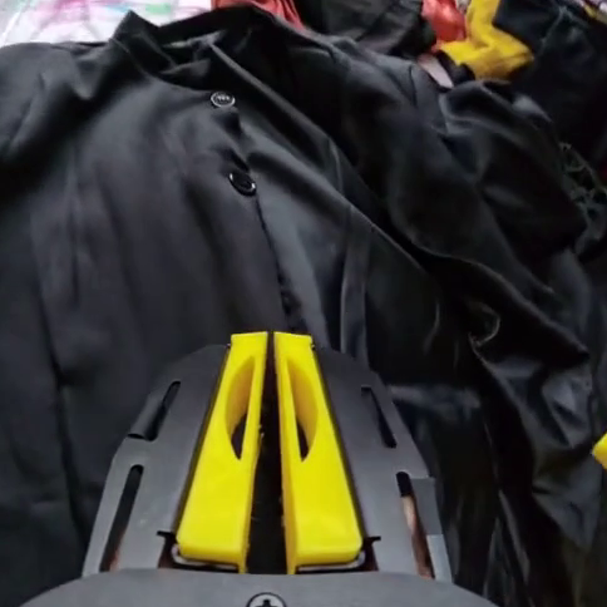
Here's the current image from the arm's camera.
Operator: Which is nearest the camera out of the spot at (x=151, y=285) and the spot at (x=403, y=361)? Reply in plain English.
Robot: That would be the spot at (x=151, y=285).
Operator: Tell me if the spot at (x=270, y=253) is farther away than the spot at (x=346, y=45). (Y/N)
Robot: N
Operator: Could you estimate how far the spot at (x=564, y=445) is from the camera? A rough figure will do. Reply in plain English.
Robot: Depth: 25 cm.
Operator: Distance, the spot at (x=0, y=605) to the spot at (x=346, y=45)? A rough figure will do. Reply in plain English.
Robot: The distance is about 54 cm.
